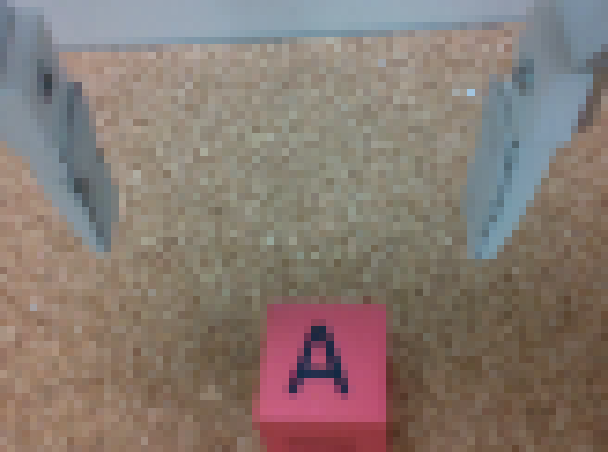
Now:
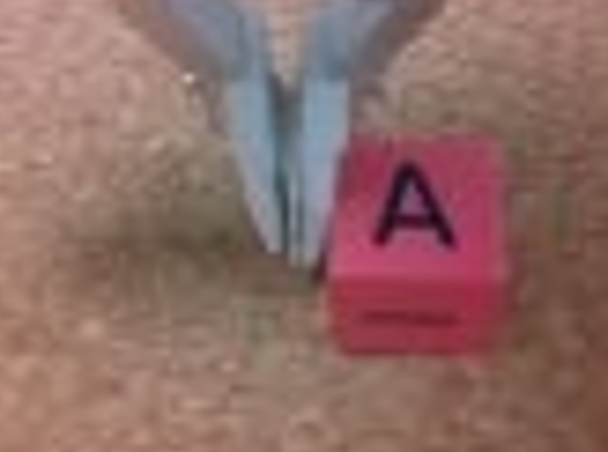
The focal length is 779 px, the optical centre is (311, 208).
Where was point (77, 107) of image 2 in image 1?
[208, 196]
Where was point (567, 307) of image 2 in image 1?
[587, 441]
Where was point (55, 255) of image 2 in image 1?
[182, 325]
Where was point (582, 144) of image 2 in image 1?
out of view
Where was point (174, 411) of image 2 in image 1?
out of view
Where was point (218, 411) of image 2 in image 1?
out of view
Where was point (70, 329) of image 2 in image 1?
[190, 391]
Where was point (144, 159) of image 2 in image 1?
[258, 252]
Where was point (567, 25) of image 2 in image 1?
out of view
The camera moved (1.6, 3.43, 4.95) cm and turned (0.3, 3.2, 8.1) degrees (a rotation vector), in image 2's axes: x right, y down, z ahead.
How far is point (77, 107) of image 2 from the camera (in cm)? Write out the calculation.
Match in image 1: (208, 196)
Lens distortion: small
Without the rotation = (208, 196) rotated by (-0.3, -3.2, -8.1) degrees = (163, 218)
Parallax in y = 218 - 107 = 111 px
Pixels from centre = 218 - 208 = 10 px
Depth = (focal length × move down - pixels from centre × move ahead) / parallax = (779 × 3.43 - 10 × 4.95) / 111 = (2671.97 - 49.5) / 111 = 2622.47 / 111 = 23.6 cm
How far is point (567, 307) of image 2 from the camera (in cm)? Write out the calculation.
Match in image 1: (587, 441)
Lens distortion: small
Without the rotation = (587, 441) rotated by (-0.3, -3.2, -8.1) degrees = (569, 403)
Parallax in y = 403 - 307 = 96 px
Pixels from centre = 403 - 208 = 195 px
Depth = (focal length × move down - pixels from centre × move ahead) / parallax = (779 × 3.43 - 195 × 4.95) / 96 = (2671.97 - 965.25) / 96 = 1706.72 / 96 = 17.8 cm
